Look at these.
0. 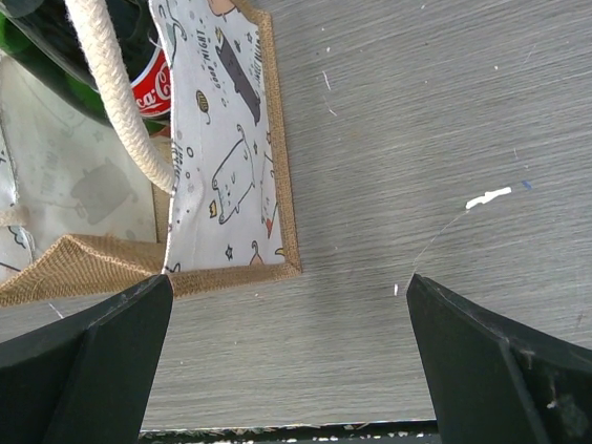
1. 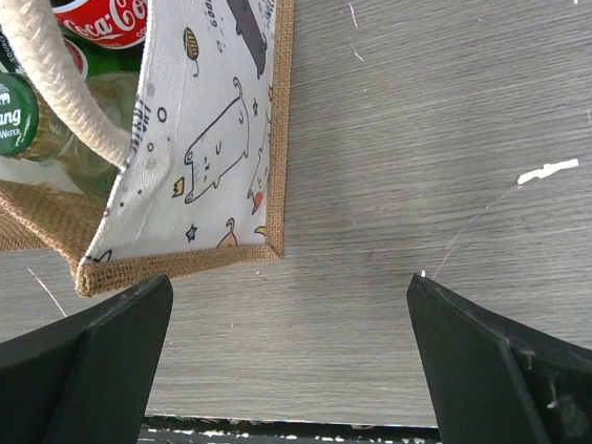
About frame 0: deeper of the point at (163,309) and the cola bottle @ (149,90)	The cola bottle @ (149,90).
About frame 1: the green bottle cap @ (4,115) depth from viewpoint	134 mm.
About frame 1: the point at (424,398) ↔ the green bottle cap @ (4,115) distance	260 mm.
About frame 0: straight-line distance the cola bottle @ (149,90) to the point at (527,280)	270 mm.
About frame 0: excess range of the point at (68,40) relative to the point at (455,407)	76 mm.
